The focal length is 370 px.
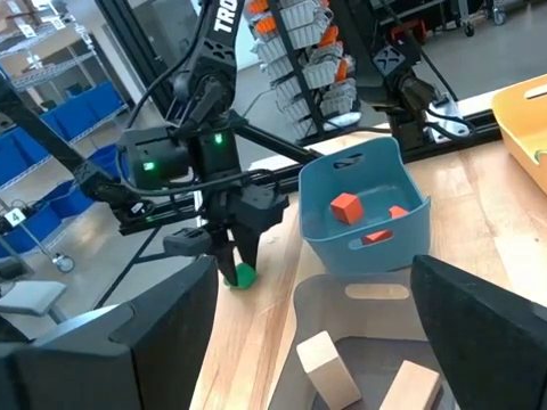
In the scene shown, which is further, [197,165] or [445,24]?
[445,24]

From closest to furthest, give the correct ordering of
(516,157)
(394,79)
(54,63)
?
(516,157)
(394,79)
(54,63)

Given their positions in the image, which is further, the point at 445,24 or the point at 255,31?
the point at 445,24

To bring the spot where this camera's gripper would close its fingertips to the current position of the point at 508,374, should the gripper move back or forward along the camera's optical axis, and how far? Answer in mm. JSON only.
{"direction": "back", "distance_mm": 43}

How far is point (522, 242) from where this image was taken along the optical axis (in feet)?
1.205

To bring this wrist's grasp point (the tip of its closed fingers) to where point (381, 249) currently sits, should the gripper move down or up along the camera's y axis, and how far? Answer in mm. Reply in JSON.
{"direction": "down", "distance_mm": 28}

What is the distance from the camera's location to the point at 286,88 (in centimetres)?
277.2

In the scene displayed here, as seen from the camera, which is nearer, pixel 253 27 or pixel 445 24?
pixel 253 27

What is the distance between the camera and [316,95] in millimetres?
2788

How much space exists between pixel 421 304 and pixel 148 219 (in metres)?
0.733

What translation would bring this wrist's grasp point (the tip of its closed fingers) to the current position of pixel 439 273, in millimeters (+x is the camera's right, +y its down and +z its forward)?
(29, -2, -20)

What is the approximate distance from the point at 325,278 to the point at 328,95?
265.5 centimetres

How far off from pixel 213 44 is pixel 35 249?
2.749m

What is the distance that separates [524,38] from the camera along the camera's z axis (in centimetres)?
284.9

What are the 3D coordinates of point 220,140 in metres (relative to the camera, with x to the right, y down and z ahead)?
(-0.062, -0.075, 0.431)

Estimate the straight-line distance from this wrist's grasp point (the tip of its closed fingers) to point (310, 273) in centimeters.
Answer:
36.2

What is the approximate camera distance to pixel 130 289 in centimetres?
210.9

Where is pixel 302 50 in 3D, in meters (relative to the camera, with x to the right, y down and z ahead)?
(0.215, -1.143, 2.726)

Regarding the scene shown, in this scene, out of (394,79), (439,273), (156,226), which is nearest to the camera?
(439,273)

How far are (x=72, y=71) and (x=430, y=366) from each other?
3.879 meters

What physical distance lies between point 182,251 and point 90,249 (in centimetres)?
278.4

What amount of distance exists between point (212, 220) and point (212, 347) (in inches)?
5.87

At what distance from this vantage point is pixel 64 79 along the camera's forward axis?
10.905 ft

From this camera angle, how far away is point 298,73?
105.26 inches

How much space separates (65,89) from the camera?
3.334 m

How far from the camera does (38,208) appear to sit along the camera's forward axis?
2648 mm

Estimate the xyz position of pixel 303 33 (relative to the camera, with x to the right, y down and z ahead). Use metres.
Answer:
(0.209, -1.189, 2.551)
